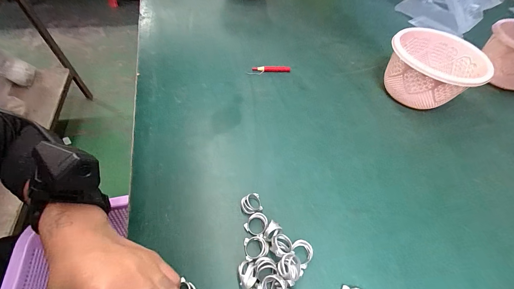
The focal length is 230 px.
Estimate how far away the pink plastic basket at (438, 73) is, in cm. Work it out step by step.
Edge pixels: (383, 72), (494, 72)
Real size across the line of sight ≈ 19.8 cm
Size in the image = 494 − 383 = 111 px
Depth = focal length × real size / size in the image = 230 × 19.8 / 111 = 41.0 cm
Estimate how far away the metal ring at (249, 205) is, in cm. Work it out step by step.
Edge pixels: (240, 206), (260, 201)
Real size across the line of sight ≈ 2.5 cm
Size in the image = √((260 − 240)² + (206 − 201)²) = 21 px
Depth = focal length × real size / size in the image = 230 × 2.5 / 21 = 27.4 cm
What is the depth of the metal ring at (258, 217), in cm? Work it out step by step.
Edge pixels: (263, 213), (249, 233)
Real size across the line of sight ≈ 2.7 cm
Size in the image = √((263 − 249)² + (233 − 213)²) = 24 px
Depth = focal length × real size / size in the image = 230 × 2.7 / 24 = 25.9 cm
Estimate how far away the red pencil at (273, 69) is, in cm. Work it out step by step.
Edge pixels: (251, 69), (290, 69)
Real size across the line of sight ≈ 7.5 cm
Size in the image = 290 − 251 = 39 px
Depth = focal length × real size / size in the image = 230 × 7.5 / 39 = 44.2 cm
